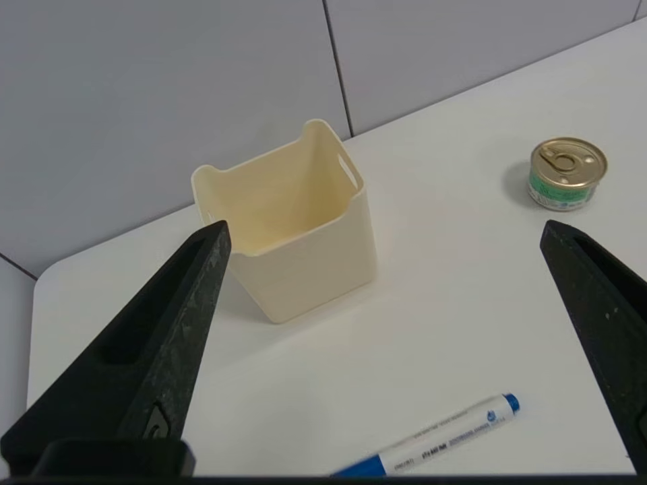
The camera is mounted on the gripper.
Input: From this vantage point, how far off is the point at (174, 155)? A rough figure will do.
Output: 46cm
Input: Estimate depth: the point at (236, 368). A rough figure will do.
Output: 38cm
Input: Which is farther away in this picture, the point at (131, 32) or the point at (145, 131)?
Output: The point at (145, 131)
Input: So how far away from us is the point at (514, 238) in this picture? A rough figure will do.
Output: 40cm
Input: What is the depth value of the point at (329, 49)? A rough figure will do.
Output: 43cm
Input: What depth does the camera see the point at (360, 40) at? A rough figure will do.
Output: 44cm
